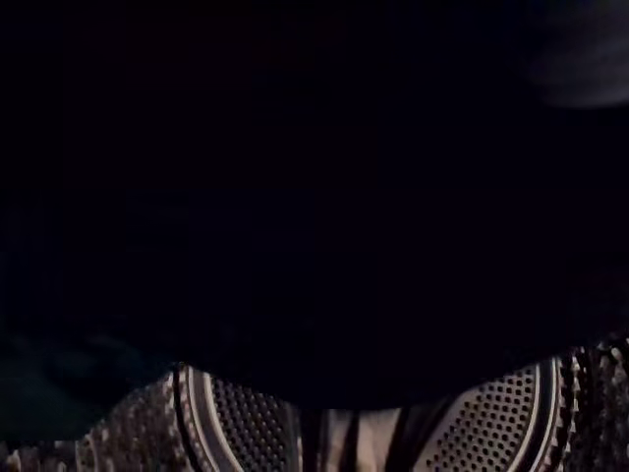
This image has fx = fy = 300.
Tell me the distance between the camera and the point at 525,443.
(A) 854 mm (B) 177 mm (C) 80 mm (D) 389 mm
(D) 389 mm
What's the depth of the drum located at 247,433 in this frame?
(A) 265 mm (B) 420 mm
(B) 420 mm
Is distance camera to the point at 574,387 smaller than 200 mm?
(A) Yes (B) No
(B) No
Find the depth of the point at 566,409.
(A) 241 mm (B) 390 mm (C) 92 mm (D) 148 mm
(B) 390 mm
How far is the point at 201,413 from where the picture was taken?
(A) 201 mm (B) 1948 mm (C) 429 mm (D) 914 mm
(C) 429 mm
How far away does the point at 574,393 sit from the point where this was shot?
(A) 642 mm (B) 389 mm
(B) 389 mm
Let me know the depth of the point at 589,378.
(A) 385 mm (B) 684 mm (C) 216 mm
(A) 385 mm
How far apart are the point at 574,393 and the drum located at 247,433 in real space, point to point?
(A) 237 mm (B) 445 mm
(B) 445 mm
